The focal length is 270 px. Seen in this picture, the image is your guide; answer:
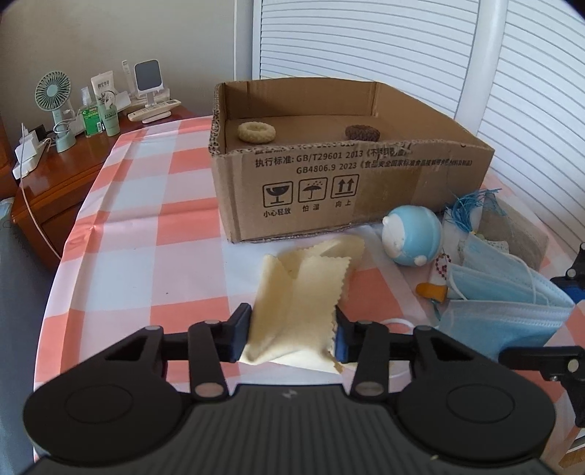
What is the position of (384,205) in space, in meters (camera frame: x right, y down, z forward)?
(0.077, -0.032, 0.211)

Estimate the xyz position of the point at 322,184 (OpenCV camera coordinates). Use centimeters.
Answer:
(2.3, -4.1, 18.3)

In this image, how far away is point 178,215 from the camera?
230 millimetres

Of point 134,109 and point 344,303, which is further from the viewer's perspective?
point 134,109

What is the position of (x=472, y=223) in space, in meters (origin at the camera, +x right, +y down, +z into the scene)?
(0.164, -0.019, 0.203)

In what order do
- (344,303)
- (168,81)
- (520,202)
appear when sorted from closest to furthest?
(344,303)
(520,202)
(168,81)

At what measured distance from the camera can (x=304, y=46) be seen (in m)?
0.636

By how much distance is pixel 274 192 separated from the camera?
0.583ft

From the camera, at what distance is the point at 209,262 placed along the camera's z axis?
19.6 cm

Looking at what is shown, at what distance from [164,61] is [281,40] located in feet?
1.262

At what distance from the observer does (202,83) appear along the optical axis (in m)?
0.811

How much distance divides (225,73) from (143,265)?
919 millimetres

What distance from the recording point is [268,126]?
30.6cm

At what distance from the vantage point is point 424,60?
41.0 cm

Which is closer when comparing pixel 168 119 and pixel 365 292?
pixel 365 292

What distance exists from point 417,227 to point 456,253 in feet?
0.191

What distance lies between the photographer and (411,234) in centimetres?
17.3

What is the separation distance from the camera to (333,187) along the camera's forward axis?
187 millimetres

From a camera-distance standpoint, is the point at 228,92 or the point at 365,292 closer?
the point at 365,292

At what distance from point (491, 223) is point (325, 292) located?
0.169 metres

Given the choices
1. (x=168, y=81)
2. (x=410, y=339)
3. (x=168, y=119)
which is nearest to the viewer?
(x=410, y=339)

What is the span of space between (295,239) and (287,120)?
23.0 centimetres

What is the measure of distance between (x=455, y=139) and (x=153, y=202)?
0.327 meters
